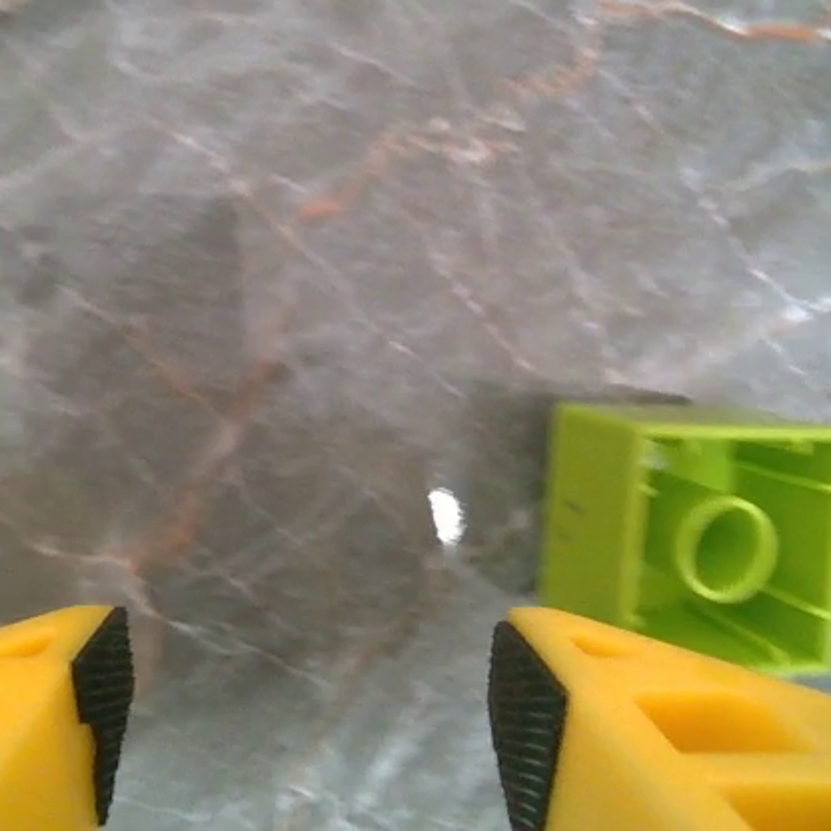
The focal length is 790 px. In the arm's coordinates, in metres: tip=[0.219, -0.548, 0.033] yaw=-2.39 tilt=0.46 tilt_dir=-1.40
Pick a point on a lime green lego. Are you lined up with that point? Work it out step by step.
Lime green lego: at (698, 522)
Spot straight below the gripper: (282, 598)
Gap right in the image ≈ 0.051 m
Gap up in the image ≈ 0.012 m
Image right, in the arm's axes = (cos(yaw), sin(yaw)) = (cos(-2.39), sin(-2.39)) = (-0.731, -0.683)
Image up, in the arm's axes = (-sin(yaw), cos(yaw)) = (0.683, -0.731)
Move = gap right × image right + gap up × image up = 0.051 × (-0.731, -0.683) + 0.012 × (0.683, -0.731) = (-0.029, -0.044) m
Target = tip + move = (0.219, -0.548) + (-0.029, -0.044) = (0.190, -0.592) m
Length of the move = √((-0.029)² + (-0.044)²) = 0.053 m
Lined up (within 0.02 m)? 0.053 ≥ 0.02, so no
